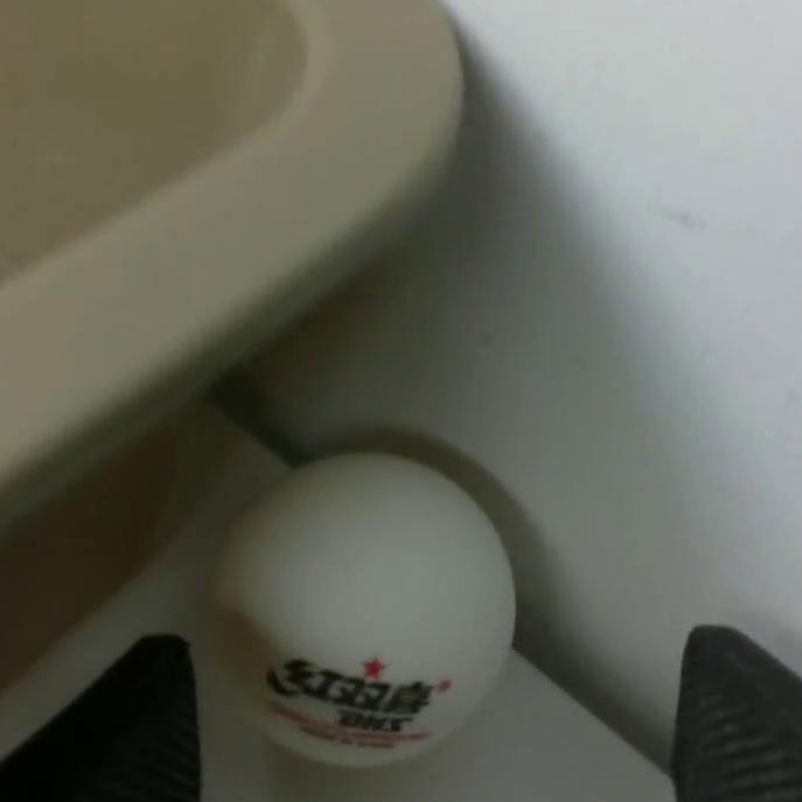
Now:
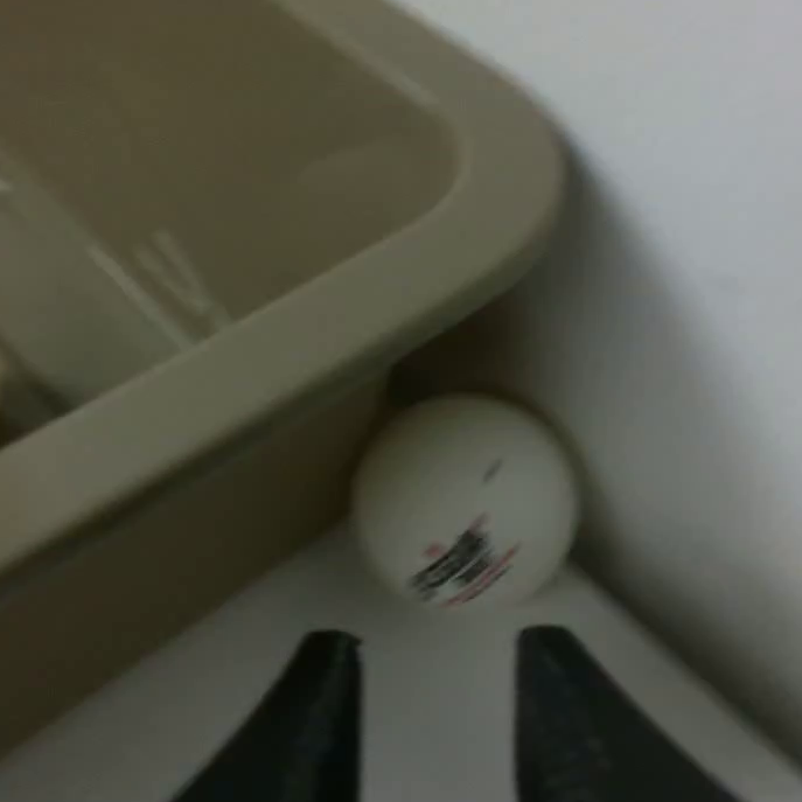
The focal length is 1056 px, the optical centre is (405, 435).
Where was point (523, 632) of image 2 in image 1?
on the gripper
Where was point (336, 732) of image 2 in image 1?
on the gripper
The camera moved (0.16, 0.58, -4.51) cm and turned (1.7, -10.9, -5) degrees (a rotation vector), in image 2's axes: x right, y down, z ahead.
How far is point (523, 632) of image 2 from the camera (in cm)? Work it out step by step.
Same point in image 1: it moves with the camera, so can't triangulate
Depth by eye ≈ 11.3 cm
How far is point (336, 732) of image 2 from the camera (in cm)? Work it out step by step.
Same point in image 1: it moves with the camera, so can't triangulate
Depth by eye ≈ 9.2 cm
